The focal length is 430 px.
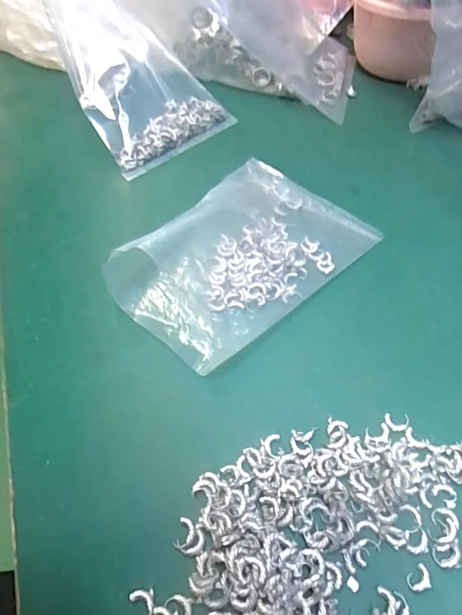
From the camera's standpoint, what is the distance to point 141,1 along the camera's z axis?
1.709 ft

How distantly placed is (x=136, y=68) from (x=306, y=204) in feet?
0.762

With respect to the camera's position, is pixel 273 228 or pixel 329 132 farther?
pixel 329 132

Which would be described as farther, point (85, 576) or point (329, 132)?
point (329, 132)

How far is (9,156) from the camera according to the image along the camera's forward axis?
17.96 inches

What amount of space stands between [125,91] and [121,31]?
60 mm

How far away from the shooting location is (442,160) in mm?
417

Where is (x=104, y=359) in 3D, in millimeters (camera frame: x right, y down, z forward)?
(-90, 37, 305)

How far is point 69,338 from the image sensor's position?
12.47 inches

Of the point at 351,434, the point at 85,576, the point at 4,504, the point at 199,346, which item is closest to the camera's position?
the point at 85,576

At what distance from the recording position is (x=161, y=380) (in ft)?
0.967

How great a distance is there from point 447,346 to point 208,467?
18.5cm

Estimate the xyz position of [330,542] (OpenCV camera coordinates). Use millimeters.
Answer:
(54, 128, 234)

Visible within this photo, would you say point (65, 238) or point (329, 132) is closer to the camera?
point (65, 238)

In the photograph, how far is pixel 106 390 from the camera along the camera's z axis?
29.3cm

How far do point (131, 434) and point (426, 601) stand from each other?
185mm

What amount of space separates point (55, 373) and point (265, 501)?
0.166m

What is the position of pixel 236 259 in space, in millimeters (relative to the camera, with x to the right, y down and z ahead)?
(4, -39, 351)

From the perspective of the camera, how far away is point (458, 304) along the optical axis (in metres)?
0.321

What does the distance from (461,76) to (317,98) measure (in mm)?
140

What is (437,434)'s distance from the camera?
0.879ft

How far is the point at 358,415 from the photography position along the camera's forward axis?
0.906 feet

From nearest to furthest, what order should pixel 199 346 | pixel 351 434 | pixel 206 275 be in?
1. pixel 351 434
2. pixel 199 346
3. pixel 206 275
